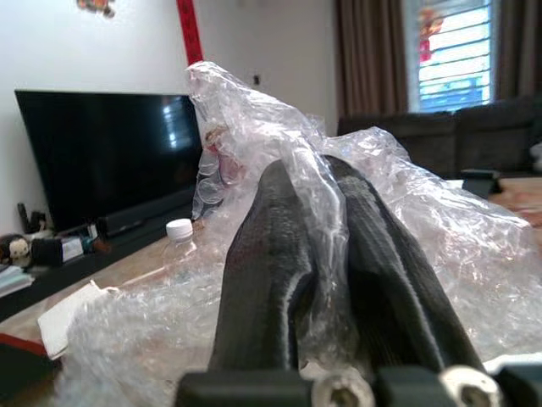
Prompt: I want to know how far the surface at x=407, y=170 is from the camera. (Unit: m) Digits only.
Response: 0.112

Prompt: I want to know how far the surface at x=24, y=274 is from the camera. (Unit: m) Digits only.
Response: 1.055

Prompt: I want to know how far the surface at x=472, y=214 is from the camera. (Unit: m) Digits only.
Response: 0.100

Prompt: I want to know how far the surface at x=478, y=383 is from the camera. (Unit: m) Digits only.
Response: 0.057

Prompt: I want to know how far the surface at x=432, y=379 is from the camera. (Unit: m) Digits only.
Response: 0.057

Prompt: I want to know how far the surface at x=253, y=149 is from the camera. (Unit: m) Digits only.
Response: 0.106

